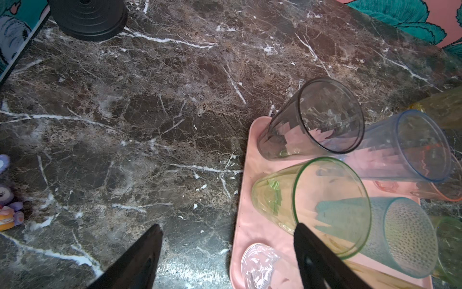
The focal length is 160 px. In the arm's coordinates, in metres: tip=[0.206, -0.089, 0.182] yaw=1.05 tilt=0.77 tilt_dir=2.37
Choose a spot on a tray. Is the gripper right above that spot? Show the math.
Tray: at (255, 230)
Spot straight below the gripper: (199, 205)
Offset right in the image ≈ 0.092 m
Offset up in the image ≈ -0.037 m
Image right, in the arm's axes = (cos(yaw), sin(yaw)) = (cos(1.05), sin(1.05)) = (0.498, 0.867)
Image up, in the arm's axes = (-sin(yaw), cos(yaw)) = (-0.867, 0.498)
Move = offset right · image right + offset up · image up = 0.092 · (0.498, 0.867) + (-0.037) · (-0.867, 0.498) = (0.078, 0.061) m
Goal = tip + move = (0.206, -0.089) + (0.078, 0.061) = (0.284, -0.028) m
Distance to move = √(0.078² + 0.061²) = 0.099 m
Lined up (within 0.02 m)? 0.099 ≥ 0.02, so no
